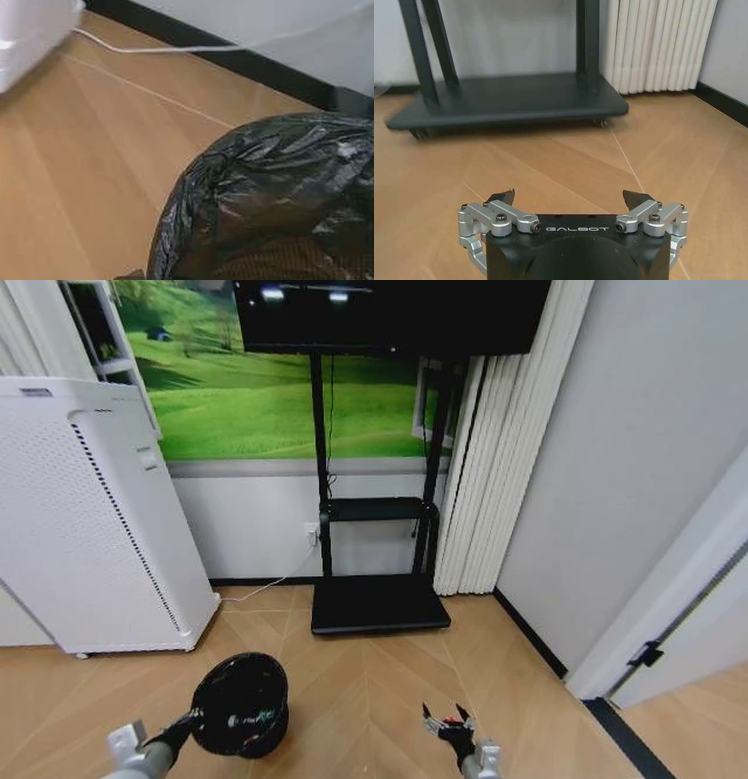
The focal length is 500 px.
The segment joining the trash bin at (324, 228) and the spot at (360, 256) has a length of 30 millimeters.
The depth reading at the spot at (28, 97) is 807 millimeters.
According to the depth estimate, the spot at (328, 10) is 1045 millimeters from the camera.
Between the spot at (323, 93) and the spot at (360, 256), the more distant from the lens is the spot at (323, 93).
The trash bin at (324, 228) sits 259 millimeters from the camera.
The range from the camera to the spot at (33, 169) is 681 millimeters.
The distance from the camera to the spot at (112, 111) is 860 millimeters.
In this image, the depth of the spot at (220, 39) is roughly 1115 millimeters.
